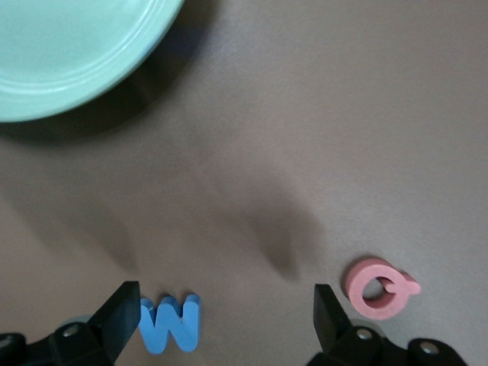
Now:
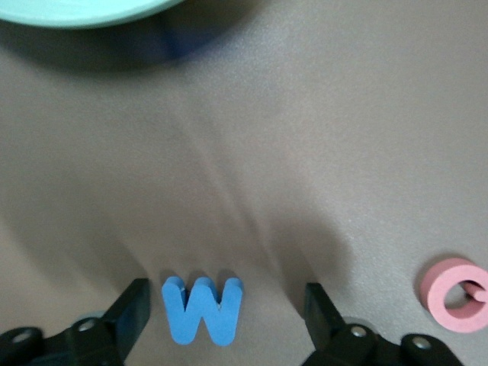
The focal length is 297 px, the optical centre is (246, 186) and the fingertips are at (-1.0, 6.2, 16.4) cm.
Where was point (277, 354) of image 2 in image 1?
[236, 355]
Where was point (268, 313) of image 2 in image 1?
[224, 320]
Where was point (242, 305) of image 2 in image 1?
[200, 316]
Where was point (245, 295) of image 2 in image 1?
[203, 307]
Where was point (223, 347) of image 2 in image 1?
[189, 352]
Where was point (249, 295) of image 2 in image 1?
[207, 307]
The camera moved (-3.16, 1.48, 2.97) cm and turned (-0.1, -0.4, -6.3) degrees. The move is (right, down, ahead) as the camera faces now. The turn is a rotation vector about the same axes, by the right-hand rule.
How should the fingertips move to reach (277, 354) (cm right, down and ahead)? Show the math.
Match in image 1: (236, 355)
Lens distortion: small
Without the rotation = (236, 355) rotated by (0.1, 0.4, 6.3) degrees = (220, 352)
Disparity in x = 220 - 277 = -57 px
Pixels from centre = 220 - 246 = -26 px
Depth = (focal length · move right - pixels from centre · move ahead) / disparity = (297 · (-3.16) - (-26) · 2.97) / (-57) = (-938.52 - (-77.22)) / (-57) = -861.3 / (-57) = 15.1 cm
Right of the camera ≈ 1.6 cm
Down from the camera ≈ 8.7 cm
From the fingertips = (right, down, depth) - fingertips = (1.6, 8.7, 15.1) - (-1.0, 6.2, 16.4) = (2.6, 2.5, -1.3) cm
Would closing now pinch that exact spot? no
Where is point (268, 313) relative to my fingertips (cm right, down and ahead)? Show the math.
Match in image 1: (224, 320)
Lens distortion: small
Without the rotation = (224, 320) rotated by (0.1, 0.4, 6.3) degrees = (212, 316)
Disparity in x = 212 - 268 = -56 px
Pixels from centre = 212 - 246 = -34 px
Depth = (focal length · move right - pixels from centre · move ahead) / disparity = (297 · (-3.16) - (-34) · 2.97) / (-56) = (-938.52 - (-100.98)) / (-56) = -837.54 / (-56) = 15.0 cm
Right of the camera = (x - centre x) · depth / focal length = (268 - 246) · 15.0 / 297 = 1.1 cm
Down from the camera = (y - centre y) · depth / focal length = (313 - 186) · 15.0 / 297 = 6.4 cm
From the fingertips = (right, down, depth) - fingertips = (1.1, 6.4, 15.0) - (-1.0, 6.2, 16.4) = (2.1, 0.2, -1.4) cm
Would closing now pinch that exact spot? maybe
